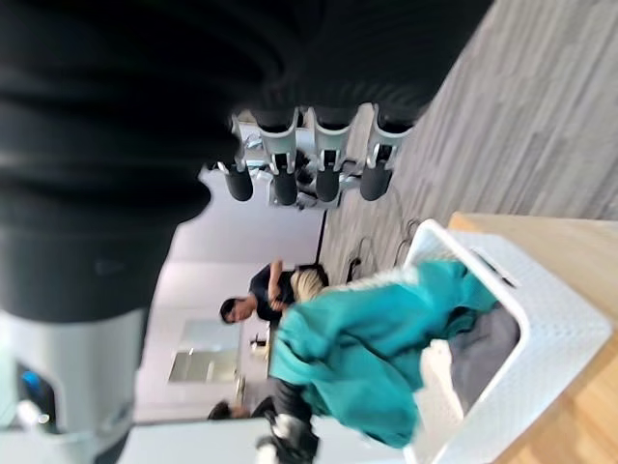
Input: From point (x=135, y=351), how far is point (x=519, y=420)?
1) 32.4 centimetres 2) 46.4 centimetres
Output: 2
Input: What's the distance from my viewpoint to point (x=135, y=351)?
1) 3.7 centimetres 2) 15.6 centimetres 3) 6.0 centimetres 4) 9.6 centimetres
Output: 4
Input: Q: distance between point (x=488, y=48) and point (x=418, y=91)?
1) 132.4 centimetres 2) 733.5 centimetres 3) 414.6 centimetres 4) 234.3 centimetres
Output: 1
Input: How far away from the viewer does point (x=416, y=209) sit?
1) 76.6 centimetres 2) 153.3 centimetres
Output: 2
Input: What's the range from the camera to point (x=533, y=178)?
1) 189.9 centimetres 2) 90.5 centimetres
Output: 2
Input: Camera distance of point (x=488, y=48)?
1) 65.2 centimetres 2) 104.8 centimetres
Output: 2
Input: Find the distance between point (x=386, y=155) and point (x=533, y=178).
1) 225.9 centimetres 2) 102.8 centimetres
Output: 2
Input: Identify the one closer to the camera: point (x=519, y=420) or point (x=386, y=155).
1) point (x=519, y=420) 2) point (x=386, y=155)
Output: 2
